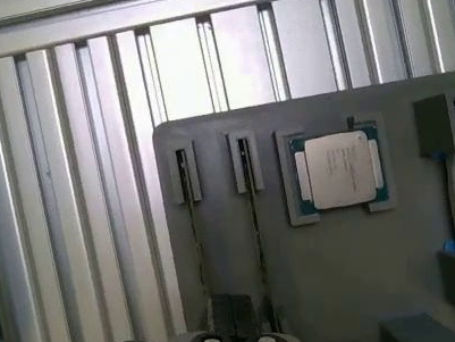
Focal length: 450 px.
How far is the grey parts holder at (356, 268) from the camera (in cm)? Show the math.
True size ≈ 17.2 cm
Opposite edges: (176, 269), (449, 221)
Size in pixels = √((449 - 176)² + (269 - 221)²) = 277 px
Distance from the camera = focal length × true size / size in pixels = 450 × 17.2 / 277 = 27.9 cm
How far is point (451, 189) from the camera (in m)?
0.265
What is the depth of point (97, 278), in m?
0.284
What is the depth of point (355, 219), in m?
0.275
